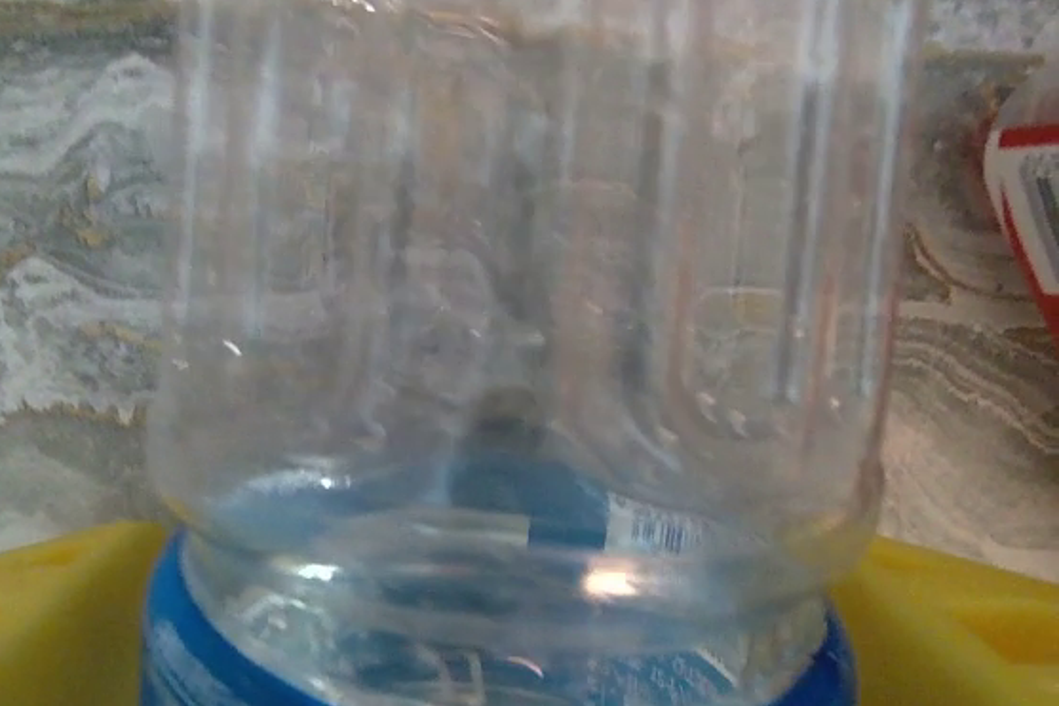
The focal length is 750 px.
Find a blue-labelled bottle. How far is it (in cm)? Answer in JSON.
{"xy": [546, 101], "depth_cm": 10.4}
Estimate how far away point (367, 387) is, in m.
0.106
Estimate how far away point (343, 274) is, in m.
0.105
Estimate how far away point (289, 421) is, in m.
0.105
